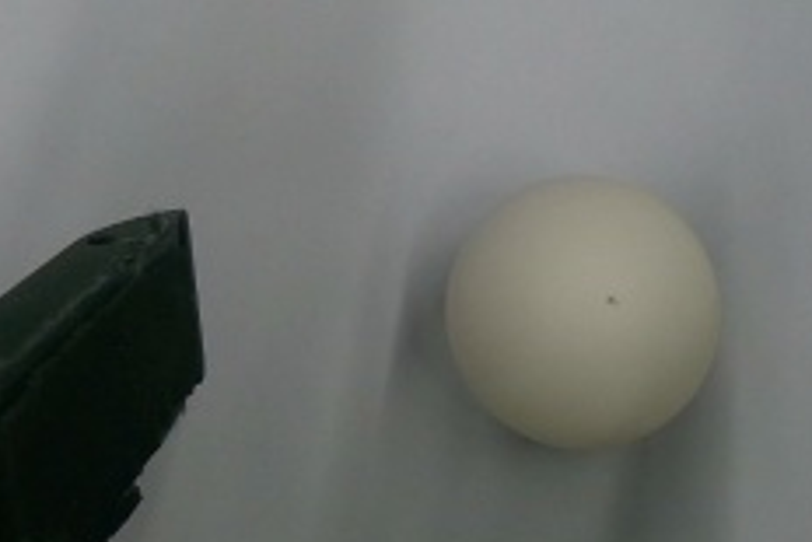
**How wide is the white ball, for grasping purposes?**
3.7 centimeters

